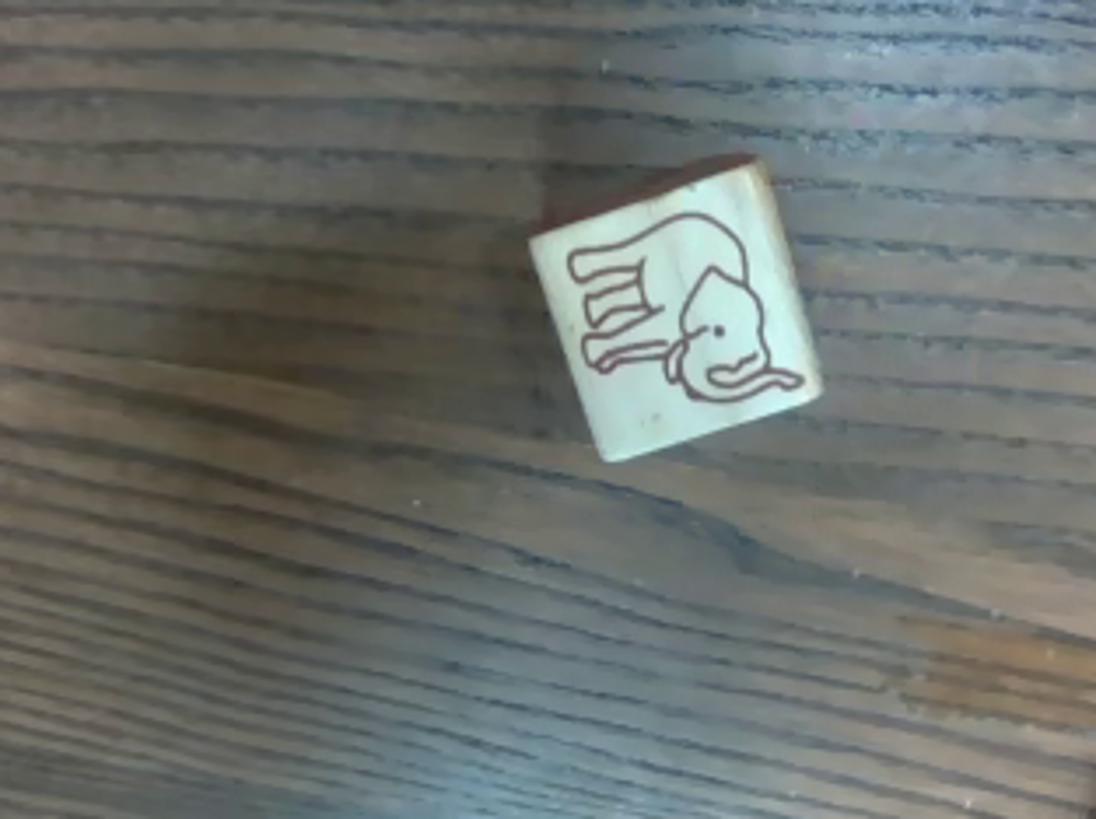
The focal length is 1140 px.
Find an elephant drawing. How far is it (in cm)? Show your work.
Pixel: (684, 323)
Edge pixels: (582, 354), (754, 295)
Apparent span = √((754 - 582)² + (354 - 295)²) = 182 px
Real span ≈ 2.2 cm
Distance from the camera = focal length · real span / apparent span = 1140 · 2.2 / 182 = 13.8 cm
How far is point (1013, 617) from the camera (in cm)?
18.5
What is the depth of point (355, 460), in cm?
17.9
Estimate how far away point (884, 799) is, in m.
0.197
